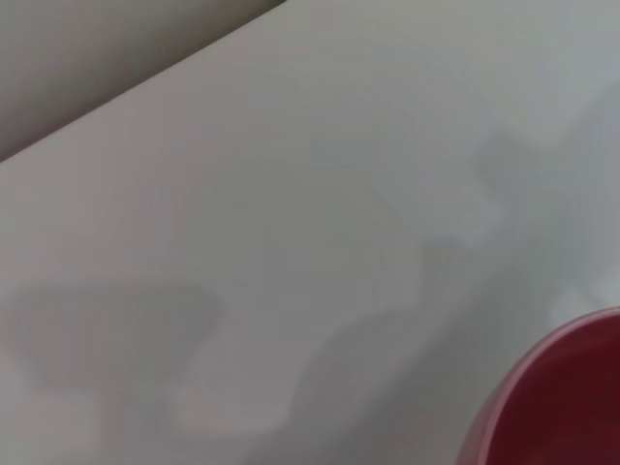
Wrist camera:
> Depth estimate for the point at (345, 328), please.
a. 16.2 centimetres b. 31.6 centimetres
b.
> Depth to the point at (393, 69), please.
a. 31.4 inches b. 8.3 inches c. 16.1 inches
c.
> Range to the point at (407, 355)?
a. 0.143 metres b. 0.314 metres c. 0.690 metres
b.
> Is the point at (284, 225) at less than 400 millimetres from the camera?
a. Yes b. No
a.
